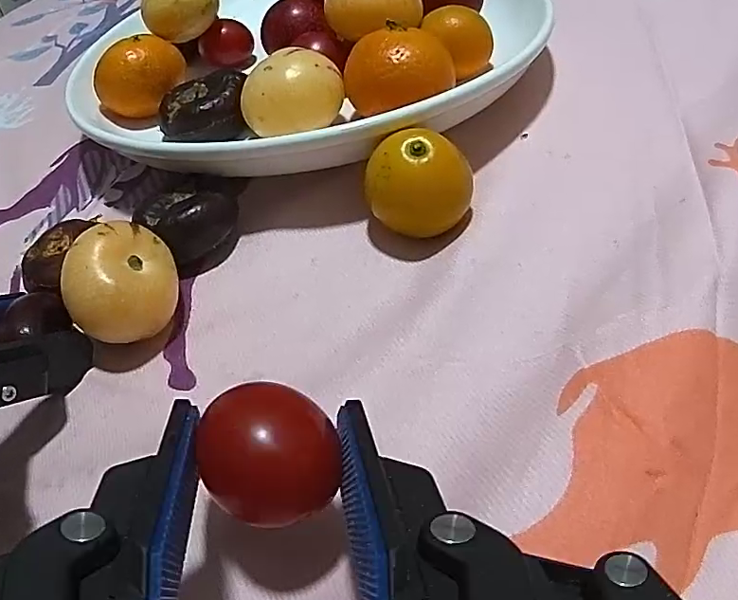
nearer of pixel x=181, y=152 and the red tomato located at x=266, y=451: The red tomato located at x=266, y=451.
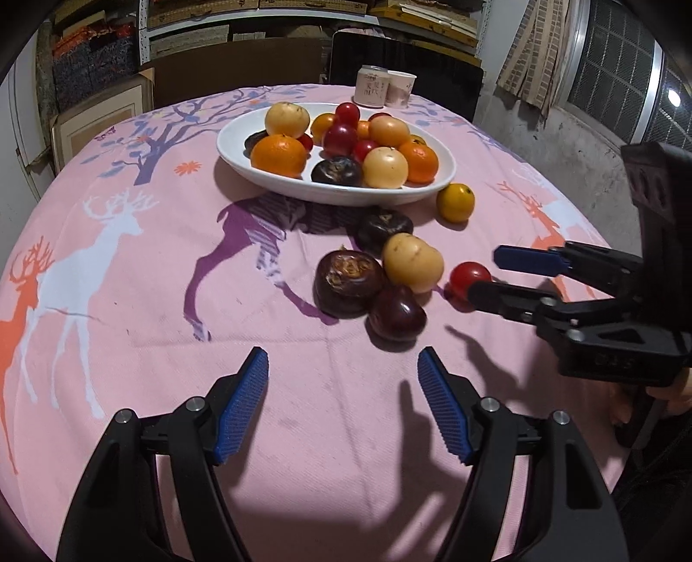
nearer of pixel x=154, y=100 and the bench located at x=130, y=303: The bench located at x=130, y=303.
